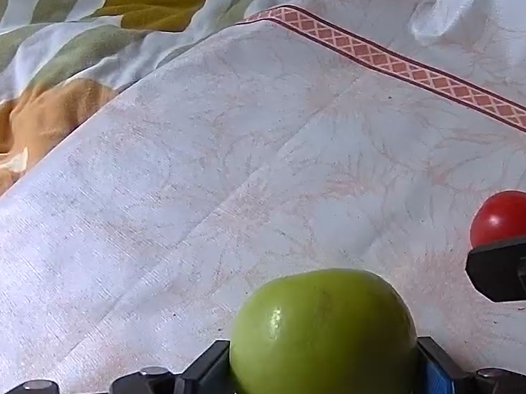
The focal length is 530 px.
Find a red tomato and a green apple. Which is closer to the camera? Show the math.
Red tomato: at (512, 214), depth ~ 17.1 cm
Green apple: at (322, 345), depth ~ 11.9 cm
Depths: 11.9 < 17.1
Closer to the camera: green apple
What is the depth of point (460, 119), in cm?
24.1
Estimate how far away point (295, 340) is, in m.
0.12
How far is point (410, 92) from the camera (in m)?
0.26
